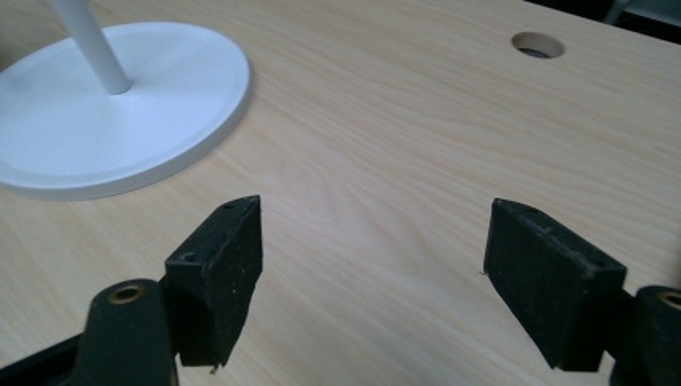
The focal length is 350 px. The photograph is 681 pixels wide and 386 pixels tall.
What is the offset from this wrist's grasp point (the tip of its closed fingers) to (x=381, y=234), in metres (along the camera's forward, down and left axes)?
(0.096, 0.018, -0.016)

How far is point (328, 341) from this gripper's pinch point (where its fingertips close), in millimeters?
90

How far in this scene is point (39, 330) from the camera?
17.6 centimetres

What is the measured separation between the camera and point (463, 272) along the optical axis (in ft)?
0.633

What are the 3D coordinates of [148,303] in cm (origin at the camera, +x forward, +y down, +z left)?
(6.1, 1.9, 3.4)

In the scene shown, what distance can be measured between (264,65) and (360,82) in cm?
9.1

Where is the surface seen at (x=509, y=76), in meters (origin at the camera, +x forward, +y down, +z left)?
(0.304, -0.102, -0.149)

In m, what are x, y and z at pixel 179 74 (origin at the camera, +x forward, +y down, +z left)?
(0.292, -0.099, 0.135)

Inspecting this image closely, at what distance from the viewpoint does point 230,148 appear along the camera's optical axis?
9.95 inches

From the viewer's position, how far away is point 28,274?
0.195 meters

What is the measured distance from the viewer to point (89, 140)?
0.245m

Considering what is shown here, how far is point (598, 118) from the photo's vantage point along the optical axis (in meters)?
0.271

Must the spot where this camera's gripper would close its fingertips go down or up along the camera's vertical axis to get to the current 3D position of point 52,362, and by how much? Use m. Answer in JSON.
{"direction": "down", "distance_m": 0.022}

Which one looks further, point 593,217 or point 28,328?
point 593,217

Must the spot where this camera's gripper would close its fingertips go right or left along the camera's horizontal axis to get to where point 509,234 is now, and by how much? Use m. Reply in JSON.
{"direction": "right", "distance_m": 0.035}

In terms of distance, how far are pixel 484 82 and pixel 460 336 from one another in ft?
0.718

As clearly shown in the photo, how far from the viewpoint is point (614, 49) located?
33.1 cm

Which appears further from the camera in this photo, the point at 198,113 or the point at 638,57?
the point at 638,57

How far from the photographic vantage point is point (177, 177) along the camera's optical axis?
23.7cm

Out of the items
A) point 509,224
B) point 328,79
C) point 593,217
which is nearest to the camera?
point 509,224

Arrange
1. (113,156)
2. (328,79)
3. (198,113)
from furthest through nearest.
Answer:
(328,79), (198,113), (113,156)

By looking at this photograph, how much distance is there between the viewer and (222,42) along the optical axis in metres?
0.319

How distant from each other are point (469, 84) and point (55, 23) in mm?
427

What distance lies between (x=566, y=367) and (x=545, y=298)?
14 millimetres

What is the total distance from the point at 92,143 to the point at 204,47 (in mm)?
133

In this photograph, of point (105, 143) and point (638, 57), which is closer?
point (105, 143)

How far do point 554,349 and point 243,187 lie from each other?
0.196m
